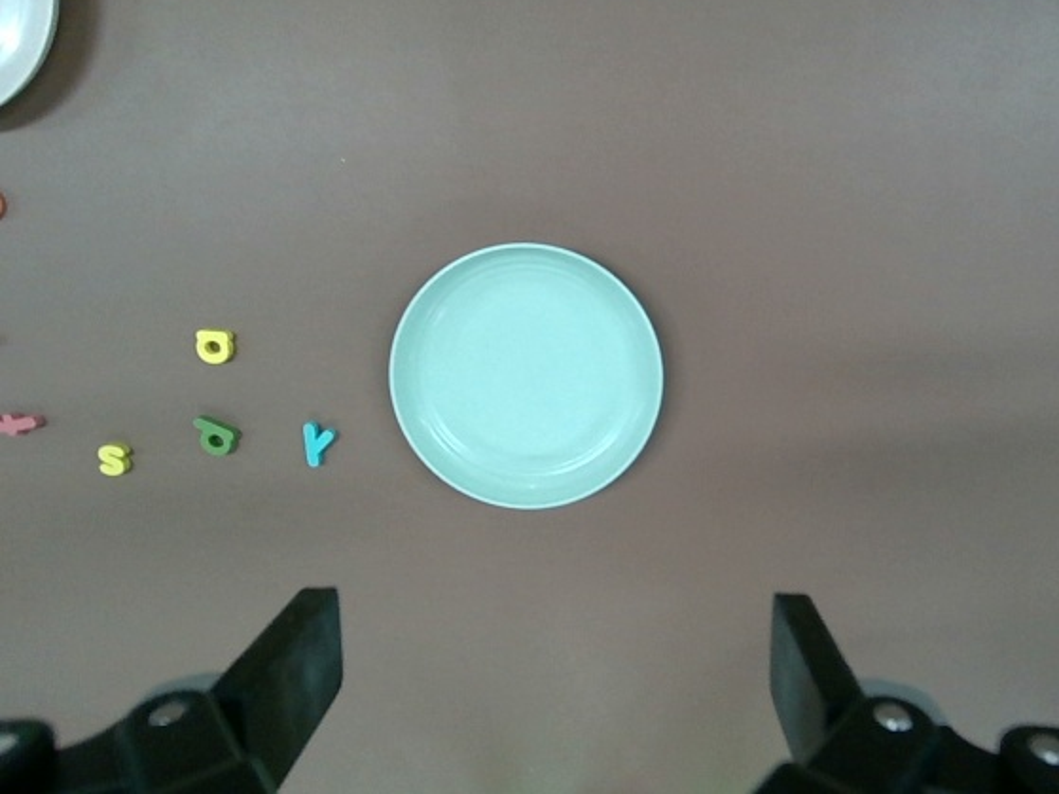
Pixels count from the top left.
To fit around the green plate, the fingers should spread 20.0cm.
